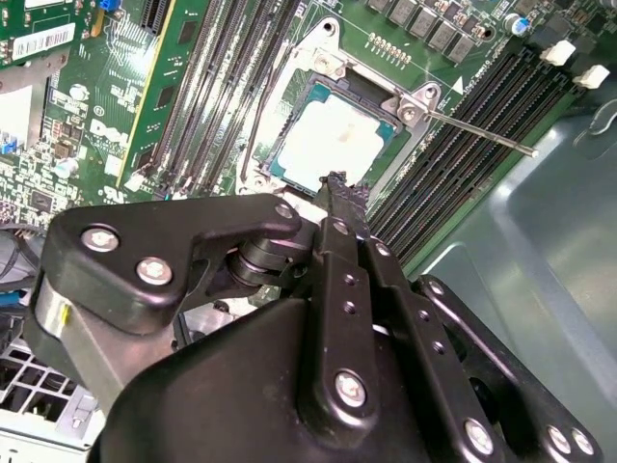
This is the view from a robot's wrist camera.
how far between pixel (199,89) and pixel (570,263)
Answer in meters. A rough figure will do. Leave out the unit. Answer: 0.18
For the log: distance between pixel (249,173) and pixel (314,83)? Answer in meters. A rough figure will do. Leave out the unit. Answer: 0.06
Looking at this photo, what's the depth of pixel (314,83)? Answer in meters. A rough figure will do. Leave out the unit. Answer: 0.18
